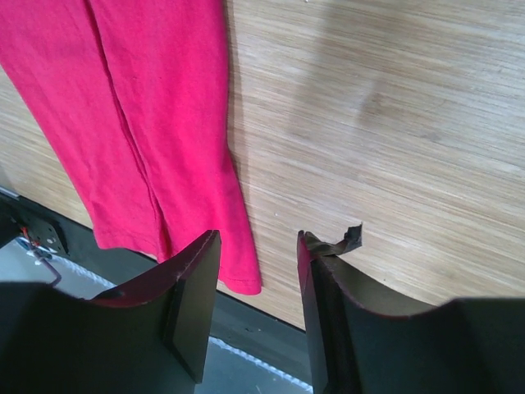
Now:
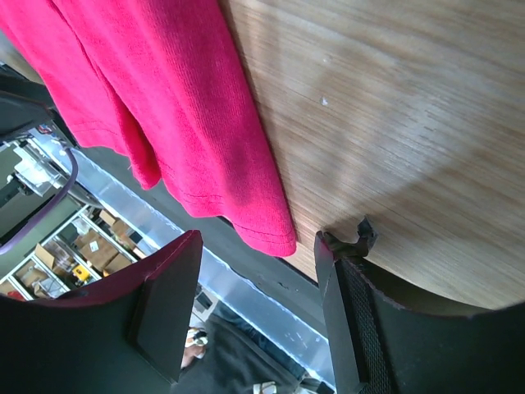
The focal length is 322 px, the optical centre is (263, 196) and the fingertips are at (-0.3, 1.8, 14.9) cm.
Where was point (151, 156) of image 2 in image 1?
[169, 247]
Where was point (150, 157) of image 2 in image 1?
[168, 248]
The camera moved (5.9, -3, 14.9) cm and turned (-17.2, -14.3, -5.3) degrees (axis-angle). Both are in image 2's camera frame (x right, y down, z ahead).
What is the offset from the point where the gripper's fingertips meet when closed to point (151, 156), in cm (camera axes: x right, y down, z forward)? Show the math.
Same point in image 1: (169, 247)
Lens distortion: small
With the camera's turn undone = (169, 247) rotated by (17.2, 14.3, 5.3) degrees = (253, 144)
Parallax in x = 253 - 151 = 102 px
Pixels from centre = 253 - 263 = -10 px
Depth = (focal length * move right - pixels from centre * move ahead) / parallax = (322 * 5.9 - (-10) * 14.9) / 102 = (1899.8 - (-149)) / 102 = 2048.8 / 102 = 20.1 cm
Right of the camera = (x - centre x) * depth / focal length = (151 - 263) * 20.1 / 322 = -7.0 cm
Down from the camera = (y - centre y) * depth / focal length = (156 - 196) * 20.1 / 322 = -2.5 cm
From the fingertips = (right, down, depth) - fingertips = (-7.0, -2.5, 20.1) - (-0.3, 1.8, 14.9) = (-6.7, -4.3, 5.2) cm
Would closing now pinch that exact spot? no
